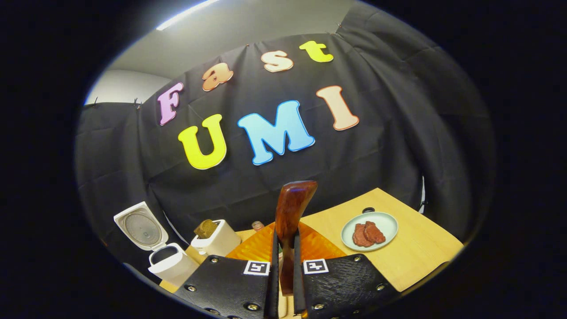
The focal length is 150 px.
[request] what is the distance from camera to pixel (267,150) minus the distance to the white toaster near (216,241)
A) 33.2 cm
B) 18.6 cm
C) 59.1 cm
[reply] A) 33.2 cm
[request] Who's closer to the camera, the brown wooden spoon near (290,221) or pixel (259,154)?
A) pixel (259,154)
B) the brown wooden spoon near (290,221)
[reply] B) the brown wooden spoon near (290,221)
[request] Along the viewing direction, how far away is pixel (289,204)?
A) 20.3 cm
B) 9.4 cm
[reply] B) 9.4 cm
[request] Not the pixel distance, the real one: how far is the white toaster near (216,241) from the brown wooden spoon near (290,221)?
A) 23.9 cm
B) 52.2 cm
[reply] B) 52.2 cm
